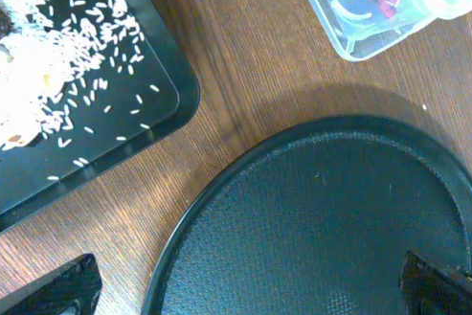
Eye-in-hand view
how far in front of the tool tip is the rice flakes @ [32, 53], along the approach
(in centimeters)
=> Approximately 13.7 centimeters.
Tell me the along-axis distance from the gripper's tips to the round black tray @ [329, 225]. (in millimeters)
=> 157 millimeters from the fingertips.
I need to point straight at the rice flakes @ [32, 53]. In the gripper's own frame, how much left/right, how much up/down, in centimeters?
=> To line the gripper up with the rice flakes @ [32, 53] in its own frame, it should move 14.2 centimeters left and 4.7 centimeters up.
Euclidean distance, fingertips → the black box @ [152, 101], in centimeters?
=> The gap is 16.9 centimeters.
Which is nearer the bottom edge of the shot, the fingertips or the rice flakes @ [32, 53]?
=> The fingertips are closer to the bottom edge than the rice flakes @ [32, 53].
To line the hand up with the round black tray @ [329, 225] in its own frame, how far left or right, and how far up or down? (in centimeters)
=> It's 7.0 centimeters right and 10.6 centimeters down in the gripper's frame.
